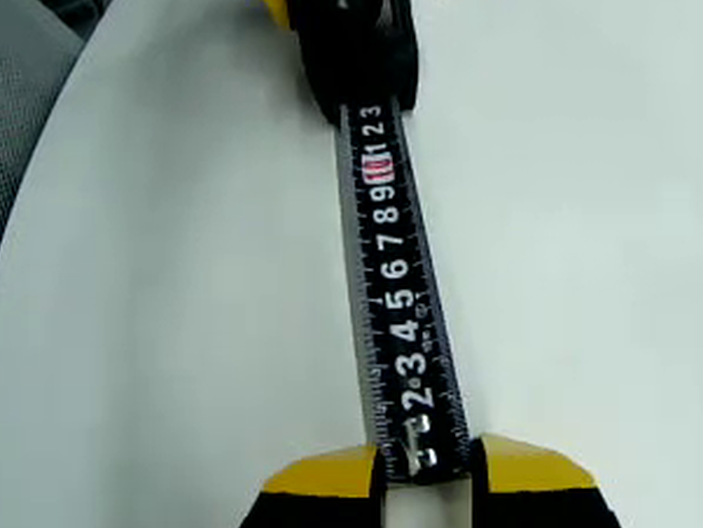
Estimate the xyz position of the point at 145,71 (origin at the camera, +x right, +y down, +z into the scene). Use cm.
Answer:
(-12.1, -10.6, 25.2)

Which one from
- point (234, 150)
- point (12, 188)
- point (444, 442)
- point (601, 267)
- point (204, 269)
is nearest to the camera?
point (444, 442)

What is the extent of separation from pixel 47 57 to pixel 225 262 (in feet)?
0.787

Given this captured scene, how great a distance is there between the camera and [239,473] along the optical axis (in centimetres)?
13.6

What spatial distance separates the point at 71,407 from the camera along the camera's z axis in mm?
156

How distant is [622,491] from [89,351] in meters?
0.180

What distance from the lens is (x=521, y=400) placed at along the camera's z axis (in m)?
0.131

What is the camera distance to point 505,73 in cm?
19.6

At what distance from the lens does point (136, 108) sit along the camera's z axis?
0.234m

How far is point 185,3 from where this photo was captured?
289 mm

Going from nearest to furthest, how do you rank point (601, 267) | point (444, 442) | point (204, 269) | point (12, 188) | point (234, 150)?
point (444, 442), point (601, 267), point (204, 269), point (234, 150), point (12, 188)

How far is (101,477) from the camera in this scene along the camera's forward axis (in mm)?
141

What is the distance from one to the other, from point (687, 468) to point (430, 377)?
3.18 inches

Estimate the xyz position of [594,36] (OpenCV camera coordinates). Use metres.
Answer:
(0.117, -0.110, 0.201)

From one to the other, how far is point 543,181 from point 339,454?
118 millimetres

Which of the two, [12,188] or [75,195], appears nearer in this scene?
[75,195]

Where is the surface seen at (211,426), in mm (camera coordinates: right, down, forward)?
(-44, 51, 144)

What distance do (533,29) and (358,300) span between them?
160mm

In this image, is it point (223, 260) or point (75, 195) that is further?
point (75, 195)

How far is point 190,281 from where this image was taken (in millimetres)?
173

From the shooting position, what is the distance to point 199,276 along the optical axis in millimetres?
173

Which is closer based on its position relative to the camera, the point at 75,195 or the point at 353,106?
the point at 353,106

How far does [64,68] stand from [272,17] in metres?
0.163
